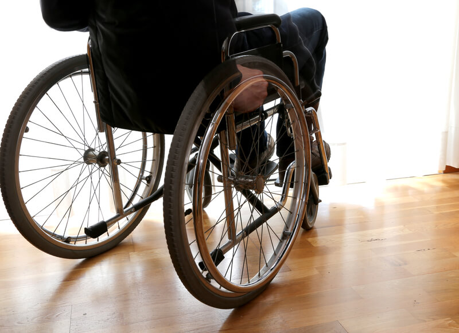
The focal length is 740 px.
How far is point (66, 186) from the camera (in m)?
2.416
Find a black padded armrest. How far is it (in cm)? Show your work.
Position in the image: (257, 21)
Endpoints: (234, 23), (281, 19)
Span in pixels = sqrt((281 - 234)**2 + (23 - 19)**2) = 47 px
True span ~ 10.9 cm
Depth = focal length * true span / span in pixels = 740 * 10.9 / 47 = 171.6 cm
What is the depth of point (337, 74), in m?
2.591
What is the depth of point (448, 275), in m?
1.981
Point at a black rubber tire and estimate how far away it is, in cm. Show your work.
Position in the image: (177, 189)
Endpoints: (201, 301), (225, 62)
Span in pixels = sqrt((225 - 201)**2 + (301 - 62)**2) = 240 px
True span ~ 52.3 cm
Depth = focal length * true span / span in pixels = 740 * 52.3 / 240 = 161.3 cm
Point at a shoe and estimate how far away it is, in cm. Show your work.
Position in the image: (313, 161)
Endpoints: (279, 172), (330, 151)
Span in pixels = sqrt((330 - 279)**2 + (172 - 151)**2) = 55 px
True span ~ 17.1 cm
Depth = focal length * true span / span in pixels = 740 * 17.1 / 55 = 230.1 cm
